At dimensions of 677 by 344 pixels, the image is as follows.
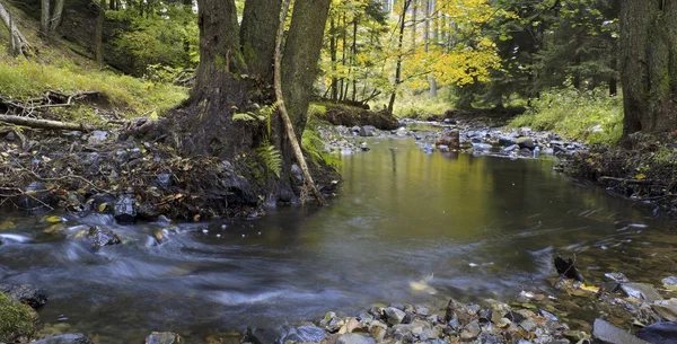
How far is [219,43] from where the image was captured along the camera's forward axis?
589cm

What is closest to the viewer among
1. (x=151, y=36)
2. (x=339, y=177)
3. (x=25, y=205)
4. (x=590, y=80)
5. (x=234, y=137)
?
(x=25, y=205)

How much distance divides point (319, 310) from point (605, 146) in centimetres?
856

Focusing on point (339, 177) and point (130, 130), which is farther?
point (339, 177)

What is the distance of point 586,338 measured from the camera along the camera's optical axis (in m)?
2.69

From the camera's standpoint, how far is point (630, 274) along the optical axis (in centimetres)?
391

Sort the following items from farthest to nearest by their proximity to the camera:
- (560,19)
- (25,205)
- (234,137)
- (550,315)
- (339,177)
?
1. (560,19)
2. (339,177)
3. (234,137)
4. (25,205)
5. (550,315)

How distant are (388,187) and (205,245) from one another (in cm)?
425

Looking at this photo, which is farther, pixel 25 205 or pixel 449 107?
pixel 449 107

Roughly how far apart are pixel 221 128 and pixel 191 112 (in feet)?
1.79

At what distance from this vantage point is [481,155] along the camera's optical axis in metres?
12.9

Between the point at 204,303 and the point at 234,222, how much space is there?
2098 millimetres

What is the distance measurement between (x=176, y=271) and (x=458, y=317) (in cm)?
243

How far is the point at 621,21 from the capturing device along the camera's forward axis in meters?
8.51

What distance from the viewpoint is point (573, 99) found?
58.9 feet

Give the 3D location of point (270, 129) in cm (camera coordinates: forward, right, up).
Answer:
(611, -98, 62)

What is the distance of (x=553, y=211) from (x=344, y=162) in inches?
209

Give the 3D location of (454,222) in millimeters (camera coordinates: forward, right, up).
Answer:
(5734, 1558, -684)

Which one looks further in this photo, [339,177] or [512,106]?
[512,106]

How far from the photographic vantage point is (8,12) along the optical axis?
34.2ft

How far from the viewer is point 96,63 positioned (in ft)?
43.6

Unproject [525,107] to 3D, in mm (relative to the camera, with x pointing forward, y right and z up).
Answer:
(21969, 9637, 3319)

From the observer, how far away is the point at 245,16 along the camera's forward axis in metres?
6.32
